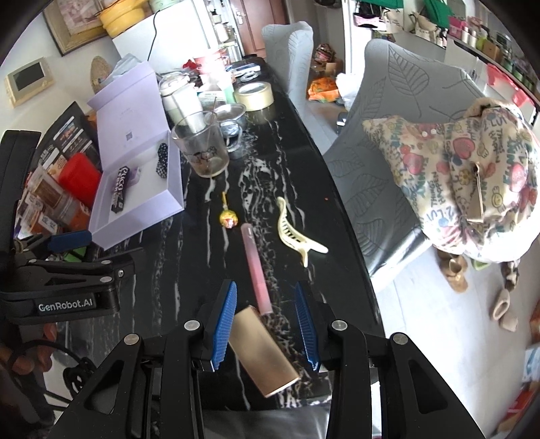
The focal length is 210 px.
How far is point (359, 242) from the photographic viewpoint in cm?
45.1

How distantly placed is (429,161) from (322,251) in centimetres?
20.8

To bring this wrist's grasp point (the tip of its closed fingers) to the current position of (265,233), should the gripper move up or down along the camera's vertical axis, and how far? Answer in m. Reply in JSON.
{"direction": "up", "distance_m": 0.033}

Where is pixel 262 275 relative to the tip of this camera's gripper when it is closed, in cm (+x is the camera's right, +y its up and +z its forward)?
(-0.5, -2.2, 13.9)

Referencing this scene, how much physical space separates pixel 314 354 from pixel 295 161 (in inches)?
13.72

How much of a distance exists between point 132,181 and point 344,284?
1.647ft

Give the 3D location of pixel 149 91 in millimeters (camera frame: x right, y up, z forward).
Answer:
(-315, 379, 404)

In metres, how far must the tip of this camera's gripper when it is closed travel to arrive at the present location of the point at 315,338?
0.060

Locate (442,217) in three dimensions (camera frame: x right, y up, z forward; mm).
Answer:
(249, 18, 214)

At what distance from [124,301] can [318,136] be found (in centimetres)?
160.9

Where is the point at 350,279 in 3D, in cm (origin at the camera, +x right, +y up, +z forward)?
(11.2, -6.4, 25.3)

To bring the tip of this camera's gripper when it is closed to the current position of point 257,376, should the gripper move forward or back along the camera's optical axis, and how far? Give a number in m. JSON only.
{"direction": "forward", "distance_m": 0.053}

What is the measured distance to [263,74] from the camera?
63.2cm

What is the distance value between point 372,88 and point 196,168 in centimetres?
44.2

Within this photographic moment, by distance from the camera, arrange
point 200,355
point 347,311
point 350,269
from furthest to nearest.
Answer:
1. point 350,269
2. point 347,311
3. point 200,355

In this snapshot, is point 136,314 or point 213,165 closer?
point 136,314

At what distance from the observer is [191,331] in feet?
0.239

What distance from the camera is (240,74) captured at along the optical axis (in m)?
0.646

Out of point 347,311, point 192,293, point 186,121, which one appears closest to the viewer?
point 347,311

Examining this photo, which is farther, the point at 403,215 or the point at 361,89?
the point at 361,89

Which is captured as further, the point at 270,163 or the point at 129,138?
the point at 129,138

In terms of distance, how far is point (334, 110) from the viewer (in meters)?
1.629

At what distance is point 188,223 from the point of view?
345mm

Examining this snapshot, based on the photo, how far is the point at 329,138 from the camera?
145.0cm

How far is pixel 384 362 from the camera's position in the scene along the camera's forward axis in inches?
2.38

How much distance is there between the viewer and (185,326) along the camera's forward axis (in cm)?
7.5

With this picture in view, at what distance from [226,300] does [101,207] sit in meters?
0.478
